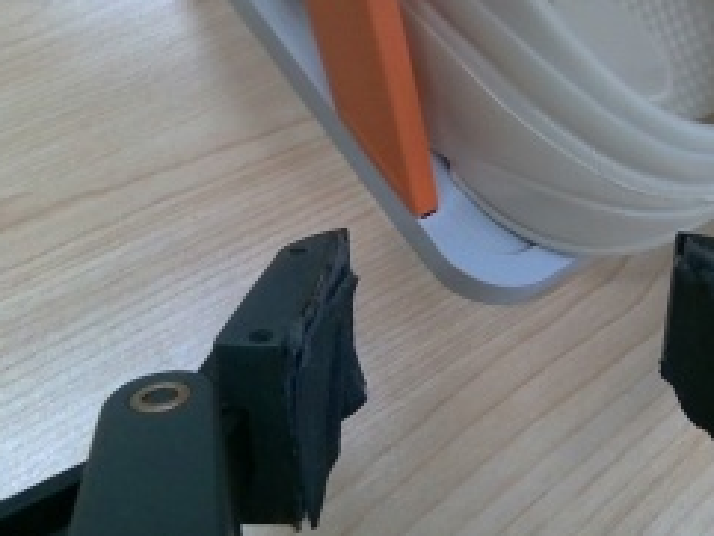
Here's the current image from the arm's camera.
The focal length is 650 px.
[request] In the actual world, the spot at pixel (605, 395) is how far from the cream slipper located at (588, 108)? Spell it out.
[reply] Seventy-seven millimetres.
[request] Is the separation between the spot at pixel (152, 383) and the camera under 50 millimetres? Return a boolean.
[reply] False
[request] Which one's nearer, the cream slipper located at (588, 108) or the spot at pixel (617, 516)?
[reply] The cream slipper located at (588, 108).
[request] So how far away from us is the spot at pixel (712, 460) in this picture? Spell it out.
[reply] One hundred fifty-six millimetres.
[request] How far is the spot at pixel (605, 395) from where the picture was taken? Spell it out.
[reply] One hundred sixty-one millimetres.
